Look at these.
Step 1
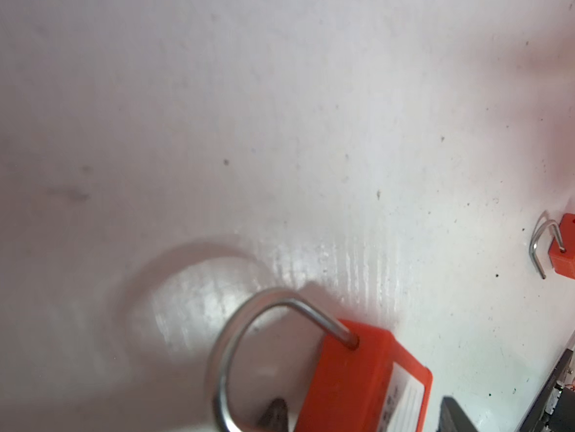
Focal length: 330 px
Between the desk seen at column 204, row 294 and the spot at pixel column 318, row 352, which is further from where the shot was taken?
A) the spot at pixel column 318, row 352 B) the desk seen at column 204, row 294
A)
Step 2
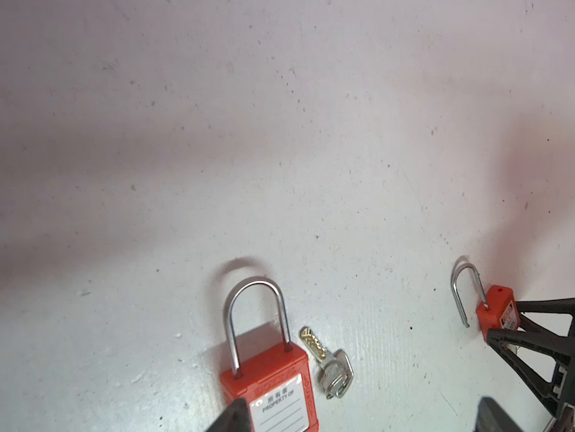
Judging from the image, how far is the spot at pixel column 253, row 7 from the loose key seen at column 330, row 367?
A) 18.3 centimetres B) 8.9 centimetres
A)
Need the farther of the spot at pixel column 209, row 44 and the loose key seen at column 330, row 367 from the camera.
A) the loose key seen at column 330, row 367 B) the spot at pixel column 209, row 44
A)
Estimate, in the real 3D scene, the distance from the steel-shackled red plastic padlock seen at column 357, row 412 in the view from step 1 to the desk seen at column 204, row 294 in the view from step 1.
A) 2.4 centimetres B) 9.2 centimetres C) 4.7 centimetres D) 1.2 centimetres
C)
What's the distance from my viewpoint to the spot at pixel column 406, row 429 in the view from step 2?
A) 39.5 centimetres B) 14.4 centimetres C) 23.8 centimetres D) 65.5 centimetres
C)
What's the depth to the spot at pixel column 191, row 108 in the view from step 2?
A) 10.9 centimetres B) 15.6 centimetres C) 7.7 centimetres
B)
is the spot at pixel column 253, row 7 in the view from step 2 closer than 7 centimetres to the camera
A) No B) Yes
A)
